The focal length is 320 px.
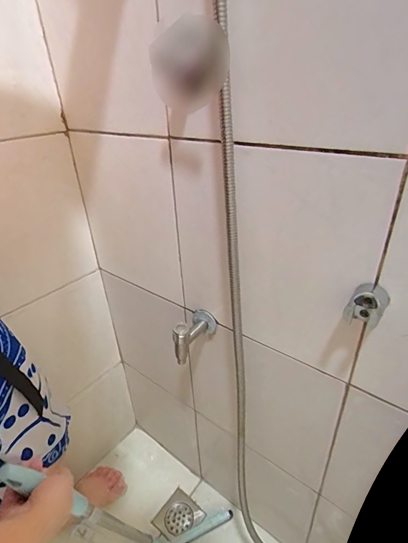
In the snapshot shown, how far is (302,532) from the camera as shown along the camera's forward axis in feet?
2.302

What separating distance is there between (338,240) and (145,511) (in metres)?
0.861

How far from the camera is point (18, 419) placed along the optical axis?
0.412 meters

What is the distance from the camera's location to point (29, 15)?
0.508 m

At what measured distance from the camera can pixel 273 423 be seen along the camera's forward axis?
1.967ft

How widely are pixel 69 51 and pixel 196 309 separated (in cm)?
46.2

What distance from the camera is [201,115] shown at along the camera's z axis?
39.5 centimetres

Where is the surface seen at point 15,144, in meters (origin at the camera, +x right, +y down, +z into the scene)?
(-0.327, -0.220, 0.564)

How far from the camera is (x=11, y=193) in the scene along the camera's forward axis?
60.2 centimetres

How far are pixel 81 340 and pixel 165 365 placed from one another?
8.64 inches

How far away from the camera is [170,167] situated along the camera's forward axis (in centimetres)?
48.7

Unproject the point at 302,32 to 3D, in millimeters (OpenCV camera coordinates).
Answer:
(65, -159, 216)

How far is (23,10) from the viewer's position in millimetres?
500

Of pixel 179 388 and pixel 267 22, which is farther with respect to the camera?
pixel 179 388

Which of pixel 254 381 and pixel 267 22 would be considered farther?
pixel 254 381

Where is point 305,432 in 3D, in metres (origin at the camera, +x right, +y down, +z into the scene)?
(0.173, 0.275, 0.556)

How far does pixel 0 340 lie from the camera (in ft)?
1.325

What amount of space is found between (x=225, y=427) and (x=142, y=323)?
11.62 inches

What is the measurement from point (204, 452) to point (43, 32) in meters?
0.954

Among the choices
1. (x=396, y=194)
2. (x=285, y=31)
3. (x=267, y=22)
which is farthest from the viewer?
(x=396, y=194)

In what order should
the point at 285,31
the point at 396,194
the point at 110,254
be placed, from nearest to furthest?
the point at 285,31
the point at 396,194
the point at 110,254

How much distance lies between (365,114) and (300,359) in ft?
1.115

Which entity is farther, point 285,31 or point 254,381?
point 254,381
